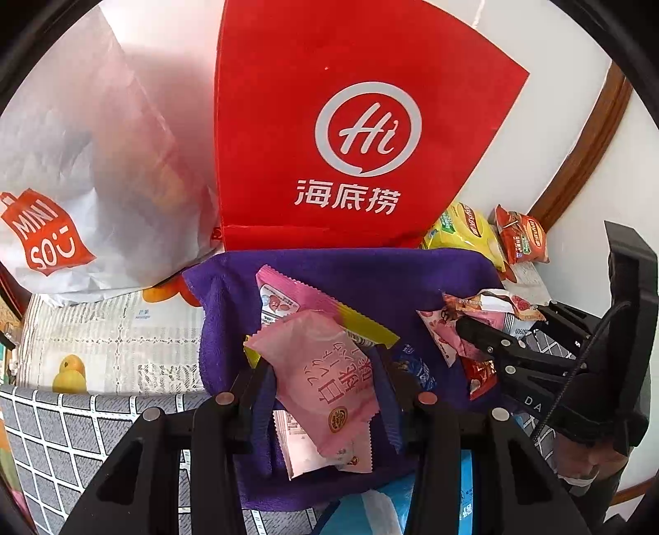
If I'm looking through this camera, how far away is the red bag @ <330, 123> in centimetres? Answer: 15.2
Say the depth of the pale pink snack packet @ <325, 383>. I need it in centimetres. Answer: 10.8
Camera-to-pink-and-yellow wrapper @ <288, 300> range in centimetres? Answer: 16.2
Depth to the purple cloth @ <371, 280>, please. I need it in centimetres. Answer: 26.6
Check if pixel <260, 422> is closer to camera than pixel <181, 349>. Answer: yep
